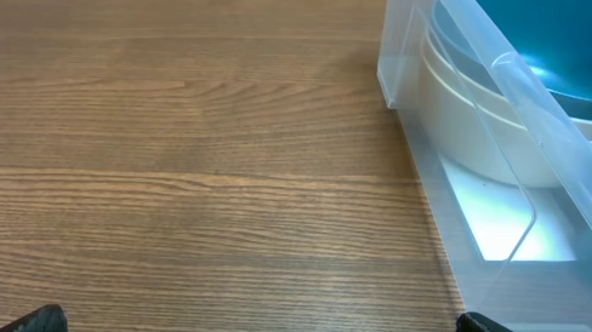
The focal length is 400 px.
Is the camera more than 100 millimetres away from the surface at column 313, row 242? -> Yes.
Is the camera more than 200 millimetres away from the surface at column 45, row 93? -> Yes.
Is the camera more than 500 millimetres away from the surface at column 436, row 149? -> No.
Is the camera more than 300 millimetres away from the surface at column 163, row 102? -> Yes.
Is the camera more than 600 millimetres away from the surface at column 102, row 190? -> No.
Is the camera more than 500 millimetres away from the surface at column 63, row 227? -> No.
